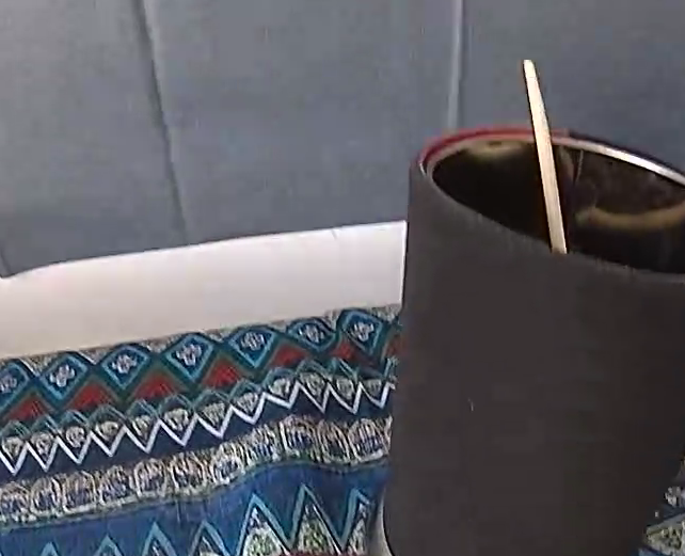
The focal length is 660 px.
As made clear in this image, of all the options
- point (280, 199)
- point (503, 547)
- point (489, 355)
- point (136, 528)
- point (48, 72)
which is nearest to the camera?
point (489, 355)

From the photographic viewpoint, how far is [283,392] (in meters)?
0.329

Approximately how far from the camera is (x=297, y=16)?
0.402m

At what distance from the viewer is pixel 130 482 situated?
0.289m

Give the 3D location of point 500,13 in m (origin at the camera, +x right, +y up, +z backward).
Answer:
(0.109, 0.187, -0.423)

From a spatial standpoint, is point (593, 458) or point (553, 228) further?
point (553, 228)

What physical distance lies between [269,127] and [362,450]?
0.768 ft

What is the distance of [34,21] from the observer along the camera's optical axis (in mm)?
364

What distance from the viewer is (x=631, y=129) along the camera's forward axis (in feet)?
1.597

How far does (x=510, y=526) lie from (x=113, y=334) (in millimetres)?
381

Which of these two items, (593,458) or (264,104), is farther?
(264,104)

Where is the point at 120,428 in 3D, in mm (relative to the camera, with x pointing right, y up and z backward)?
(-114, -75, -318)

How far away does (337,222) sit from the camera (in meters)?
0.489

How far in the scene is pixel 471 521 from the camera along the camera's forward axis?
0.193 metres

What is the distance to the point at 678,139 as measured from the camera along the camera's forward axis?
0.499 m

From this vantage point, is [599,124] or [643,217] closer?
[643,217]

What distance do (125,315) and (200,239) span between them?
0.275 ft

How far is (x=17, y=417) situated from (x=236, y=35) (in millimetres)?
266

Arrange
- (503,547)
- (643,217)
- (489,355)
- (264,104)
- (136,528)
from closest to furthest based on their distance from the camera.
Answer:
(489,355)
(503,547)
(643,217)
(136,528)
(264,104)

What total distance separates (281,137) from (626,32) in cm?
27.0

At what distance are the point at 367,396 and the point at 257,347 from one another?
7.1 cm

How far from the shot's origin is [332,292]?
511 mm

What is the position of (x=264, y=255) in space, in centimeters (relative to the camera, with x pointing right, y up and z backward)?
(-5.8, 1.7, -48.8)
